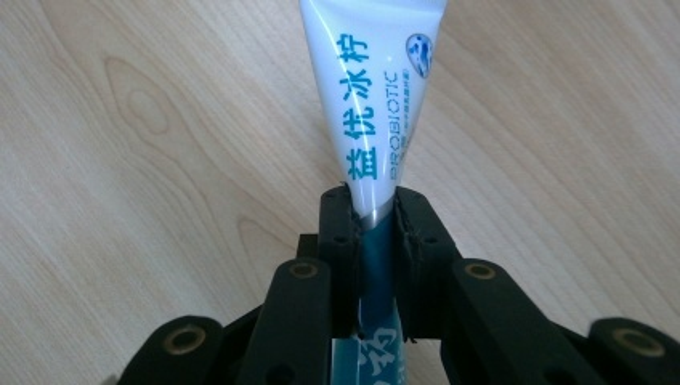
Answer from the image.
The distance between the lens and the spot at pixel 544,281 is 15.6 centimetres.
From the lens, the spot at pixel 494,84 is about 16.0 centimetres away.
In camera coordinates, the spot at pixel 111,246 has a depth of 15.6 centimetres.
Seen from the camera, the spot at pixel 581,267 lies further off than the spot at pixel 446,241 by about 8.0 centimetres.
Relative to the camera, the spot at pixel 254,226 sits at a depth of 15.7 centimetres.
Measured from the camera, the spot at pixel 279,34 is 16.1 centimetres away.
